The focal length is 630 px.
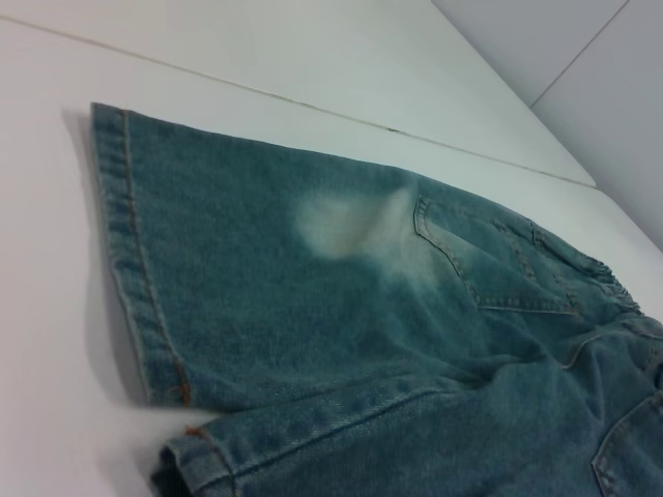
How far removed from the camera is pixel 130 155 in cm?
32.1

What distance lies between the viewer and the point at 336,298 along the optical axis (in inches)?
12.88

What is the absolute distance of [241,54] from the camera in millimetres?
503

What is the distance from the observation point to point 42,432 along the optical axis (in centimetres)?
20.5

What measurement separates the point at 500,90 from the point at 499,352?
0.67 metres

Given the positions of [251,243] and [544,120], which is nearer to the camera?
[251,243]

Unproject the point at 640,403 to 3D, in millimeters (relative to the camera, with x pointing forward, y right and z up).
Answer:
(431, 214, -103)

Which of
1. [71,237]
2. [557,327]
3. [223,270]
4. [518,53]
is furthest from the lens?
[518,53]

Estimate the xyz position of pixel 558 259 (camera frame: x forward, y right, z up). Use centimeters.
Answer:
(56.9, 21.0, -0.7)

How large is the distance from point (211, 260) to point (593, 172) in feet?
2.60

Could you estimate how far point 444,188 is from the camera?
527 mm

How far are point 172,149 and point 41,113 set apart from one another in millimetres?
66

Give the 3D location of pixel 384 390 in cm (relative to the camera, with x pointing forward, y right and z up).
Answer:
(28.2, 2.7, -6.2)

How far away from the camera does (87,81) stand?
355mm

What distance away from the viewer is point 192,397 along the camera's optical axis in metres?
0.24

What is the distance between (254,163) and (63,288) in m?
0.17

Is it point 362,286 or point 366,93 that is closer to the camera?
point 362,286

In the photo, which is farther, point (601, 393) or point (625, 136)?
point (625, 136)

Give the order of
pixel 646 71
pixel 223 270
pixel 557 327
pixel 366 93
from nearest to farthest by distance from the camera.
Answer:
pixel 223 270, pixel 557 327, pixel 366 93, pixel 646 71

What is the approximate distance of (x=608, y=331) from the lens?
17.86 inches

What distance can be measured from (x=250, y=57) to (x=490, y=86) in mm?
545

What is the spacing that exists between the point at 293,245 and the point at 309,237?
1.8 cm

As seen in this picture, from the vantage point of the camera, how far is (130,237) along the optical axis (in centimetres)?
28.2
